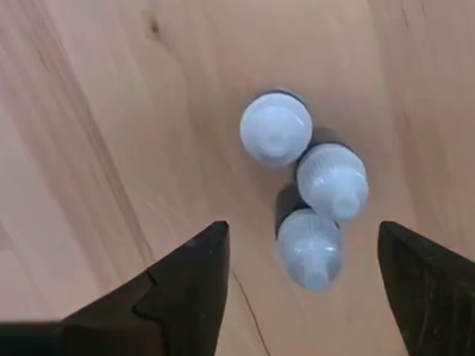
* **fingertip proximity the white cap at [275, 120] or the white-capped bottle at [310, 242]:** The white-capped bottle
